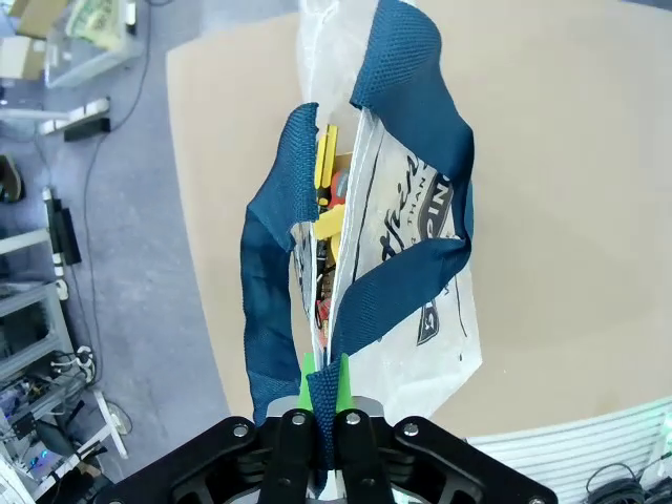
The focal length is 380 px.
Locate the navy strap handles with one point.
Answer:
(267, 315)

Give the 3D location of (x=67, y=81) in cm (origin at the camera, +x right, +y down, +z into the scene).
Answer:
(-120.1, -82.6, 132.8)

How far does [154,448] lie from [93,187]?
1.478m

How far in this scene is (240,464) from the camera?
0.093 metres

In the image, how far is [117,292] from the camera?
1.656 m

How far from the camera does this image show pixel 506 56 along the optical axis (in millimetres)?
369

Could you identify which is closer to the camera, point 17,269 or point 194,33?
point 194,33

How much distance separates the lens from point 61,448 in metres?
1.694

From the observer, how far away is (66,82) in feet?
4.391

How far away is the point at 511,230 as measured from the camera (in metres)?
0.424

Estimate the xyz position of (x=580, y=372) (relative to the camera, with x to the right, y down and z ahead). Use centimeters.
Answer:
(36.8, 16.3, 45.5)

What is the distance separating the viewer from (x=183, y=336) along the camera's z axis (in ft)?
5.285

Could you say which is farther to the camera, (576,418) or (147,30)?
(147,30)

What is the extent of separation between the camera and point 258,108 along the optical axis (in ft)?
1.411

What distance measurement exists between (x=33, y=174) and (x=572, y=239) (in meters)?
2.323

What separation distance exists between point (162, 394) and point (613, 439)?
1.883m

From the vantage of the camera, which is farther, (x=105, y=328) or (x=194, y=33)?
(x=105, y=328)

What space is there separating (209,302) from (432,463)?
1.577 ft
